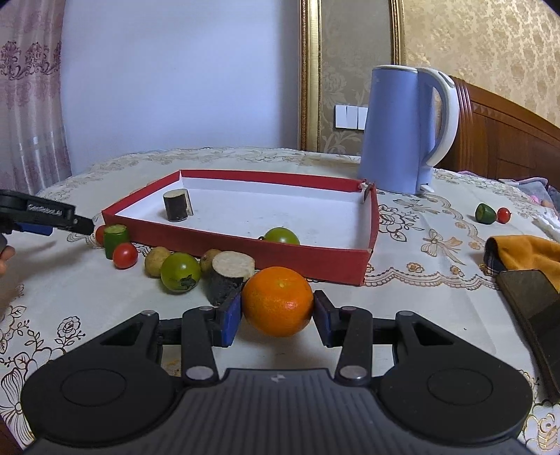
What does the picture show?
A black gripper at an orange round item on a patterned table, with a red and white box and a blue pitcher behind it.
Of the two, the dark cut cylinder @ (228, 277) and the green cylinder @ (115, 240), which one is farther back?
The green cylinder, I'd say.
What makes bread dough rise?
Gas made by yeast
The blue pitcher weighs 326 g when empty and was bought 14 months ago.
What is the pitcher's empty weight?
The blue pitcher weighs 326 g when empty.
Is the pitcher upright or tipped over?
Upright
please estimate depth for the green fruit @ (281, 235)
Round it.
It's 23 cm away.
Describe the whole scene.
A shallow red box with a white interior sits on a patterned tabletop, with small round and cylindrical items in red, green and dark tones scattered around it. A black gripper in the foreground is at an orange ball-shaped item, and a tall blue pitcher stands at the back. Behind the table are a pale wall panel, a gold-edged frame and a curved wooden piece.
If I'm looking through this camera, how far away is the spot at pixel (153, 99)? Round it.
94 cm or so.
